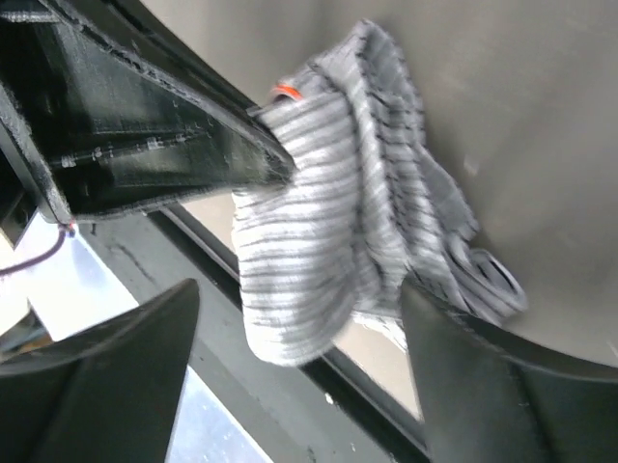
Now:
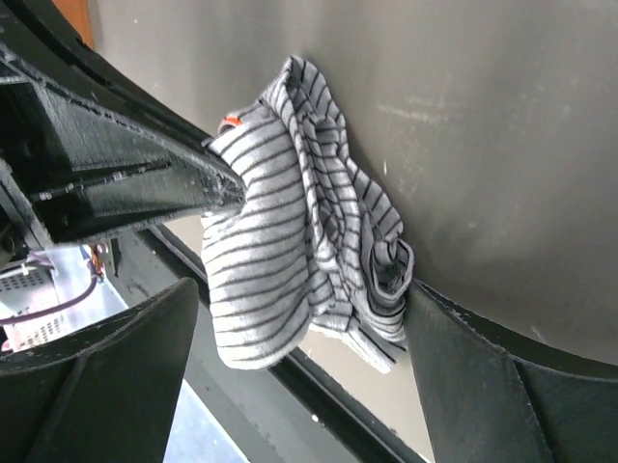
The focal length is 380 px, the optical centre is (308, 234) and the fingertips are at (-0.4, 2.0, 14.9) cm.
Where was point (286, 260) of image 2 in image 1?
[337, 255]
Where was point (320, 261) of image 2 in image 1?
[378, 256]
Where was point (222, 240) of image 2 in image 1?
[262, 225]
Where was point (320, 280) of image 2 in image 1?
[371, 273]
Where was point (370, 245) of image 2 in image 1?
[443, 245]
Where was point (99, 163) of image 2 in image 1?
[130, 126]
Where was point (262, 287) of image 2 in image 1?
[310, 284]
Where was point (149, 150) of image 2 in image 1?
[190, 117]
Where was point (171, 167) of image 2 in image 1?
[213, 138]
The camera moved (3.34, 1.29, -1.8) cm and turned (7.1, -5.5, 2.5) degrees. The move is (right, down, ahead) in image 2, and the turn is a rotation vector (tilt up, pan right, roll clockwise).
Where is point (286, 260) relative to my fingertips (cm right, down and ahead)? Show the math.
In image 1: (337, 255)
Lens distortion: small
With the camera's turn undone = (337, 255) rotated by (-7.1, 5.5, -2.5) degrees = (377, 301)
Disparity in x = 377 - 286 = 91 px
Pixels from centre = 377 - 308 = 69 px
Depth = (focal length * move right - pixels from centre * move ahead) / disparity = (380 * 3.34 - 69 * (-1.8)) / 91 = (1269.2 - (-124.2)) / 91 = 1393.4 / 91 = 15.3 cm
Right of the camera = (x - centre x) * depth / focal length = (286 - 308) * 15.3 / 380 = -0.9 cm
Down from the camera = (y - centre y) * depth / focal length = (260 - 234) * 15.3 / 380 = 1.0 cm
From the fingertips = (right, down, depth) - fingertips = (-0.9, 1.0, 15.3) - (-0.4, 2.0, 14.9) = (-0.5, -1.0, 0.4) cm
Between the fingers? maybe
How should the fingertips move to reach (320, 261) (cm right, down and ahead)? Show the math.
In image 1: (378, 256)
Lens distortion: small
With the camera's turn undone = (378, 256) rotated by (-7.1, 5.5, -2.5) degrees = (420, 301)
Disparity in x = 420 - 320 = 100 px
Pixels from centre = 420 - 308 = 112 px
Depth = (focal length * move right - pixels from centre * move ahead) / disparity = (380 * 3.34 - 112 * (-1.8)) / 100 = (1269.2 - (-201.6)) / 100 = 1470.8 / 100 = 14.7 cm
Right of the camera = (x - centre x) * depth / focal length = (320 - 308) * 14.7 / 380 = 0.5 cm
Down from the camera = (y - centre y) * depth / focal length = (261 - 234) * 14.7 / 380 = 1.0 cm
From the fingertips = (right, down, depth) - fingertips = (0.5, 1.0, 14.7) - (-0.4, 2.0, 14.9) = (0.9, -1.0, -0.2) cm
Between the fingers? maybe
